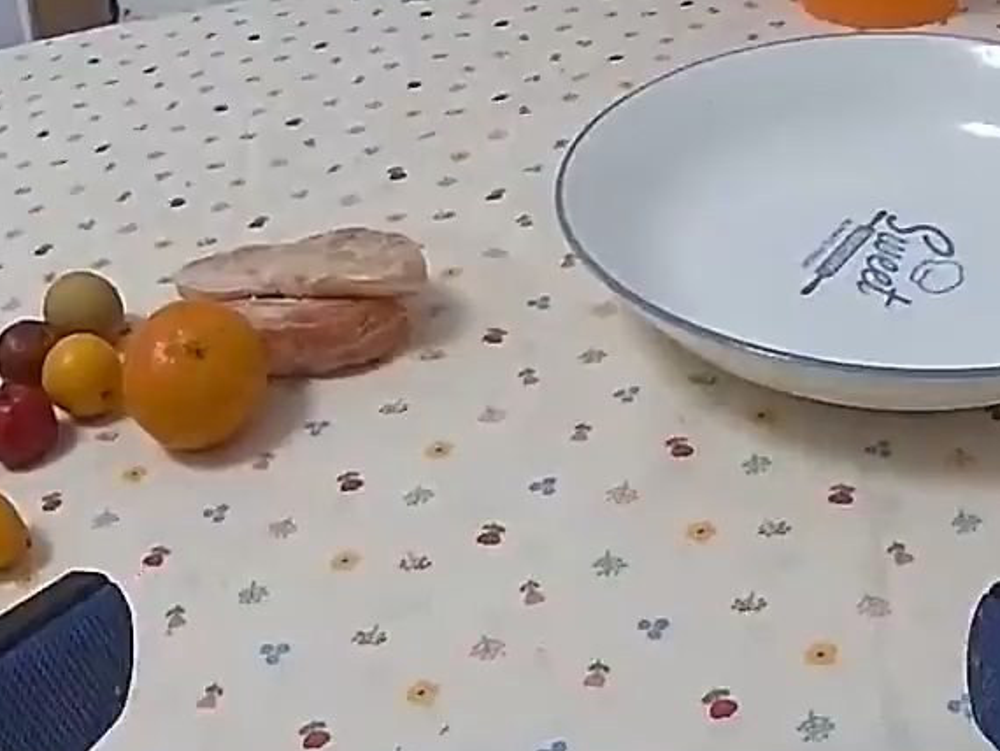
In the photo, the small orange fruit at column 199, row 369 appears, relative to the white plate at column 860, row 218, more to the left.
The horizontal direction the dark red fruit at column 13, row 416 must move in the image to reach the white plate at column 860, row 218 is right.
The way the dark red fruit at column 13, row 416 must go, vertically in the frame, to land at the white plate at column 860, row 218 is up.
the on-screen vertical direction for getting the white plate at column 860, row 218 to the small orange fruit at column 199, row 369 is down
